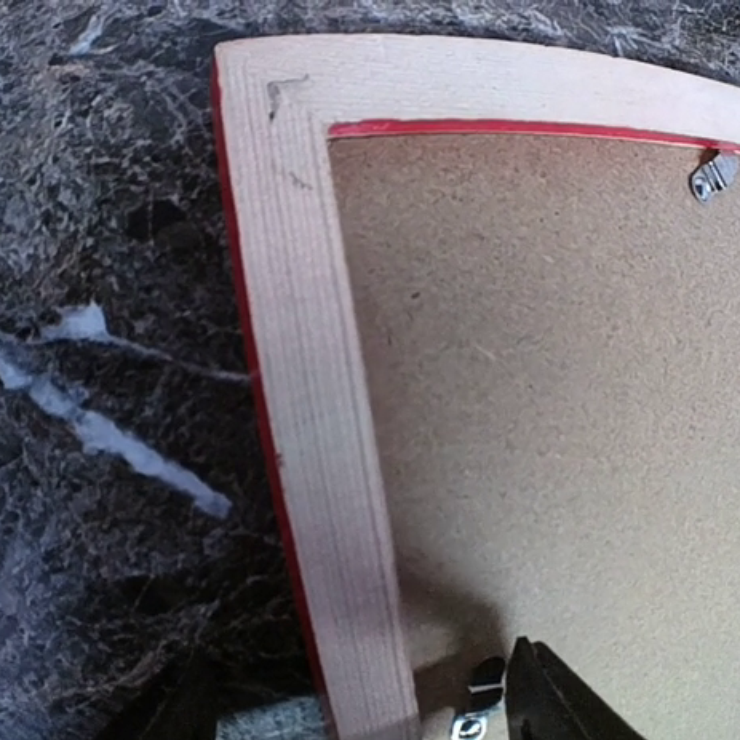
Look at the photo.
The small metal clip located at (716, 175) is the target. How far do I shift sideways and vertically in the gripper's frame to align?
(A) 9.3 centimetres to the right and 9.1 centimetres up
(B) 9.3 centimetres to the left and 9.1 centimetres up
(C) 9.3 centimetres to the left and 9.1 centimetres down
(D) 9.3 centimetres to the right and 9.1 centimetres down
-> A
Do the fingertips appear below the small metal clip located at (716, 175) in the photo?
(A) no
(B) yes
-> B
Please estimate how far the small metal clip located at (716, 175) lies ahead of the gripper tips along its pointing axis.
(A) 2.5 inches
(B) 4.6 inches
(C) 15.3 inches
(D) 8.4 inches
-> A
